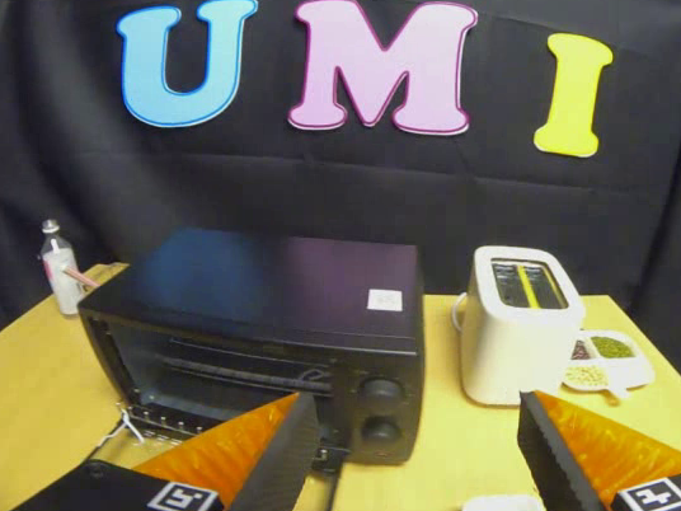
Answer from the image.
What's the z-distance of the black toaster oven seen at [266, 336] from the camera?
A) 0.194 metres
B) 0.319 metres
B) 0.319 metres
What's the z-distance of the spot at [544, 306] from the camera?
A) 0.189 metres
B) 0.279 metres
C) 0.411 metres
C) 0.411 metres
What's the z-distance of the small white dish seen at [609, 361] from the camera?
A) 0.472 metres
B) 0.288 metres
A) 0.472 metres
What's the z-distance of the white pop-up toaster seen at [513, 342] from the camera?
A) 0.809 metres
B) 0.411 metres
B) 0.411 metres
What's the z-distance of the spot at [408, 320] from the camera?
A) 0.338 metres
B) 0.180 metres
A) 0.338 metres
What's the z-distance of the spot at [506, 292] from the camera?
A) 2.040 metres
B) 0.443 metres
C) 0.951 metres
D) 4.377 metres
B) 0.443 metres
